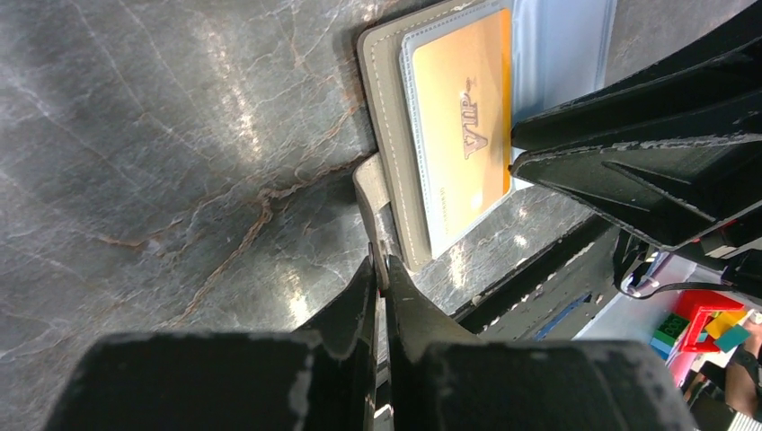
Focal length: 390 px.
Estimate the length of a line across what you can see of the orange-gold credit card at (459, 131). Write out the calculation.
Real span ≈ 9.0 cm
Opposite edges: (459, 28), (459, 239)
Span in pixels = 239 − 28 = 211 px
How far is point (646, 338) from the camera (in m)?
0.646
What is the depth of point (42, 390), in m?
0.105
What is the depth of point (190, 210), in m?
0.111
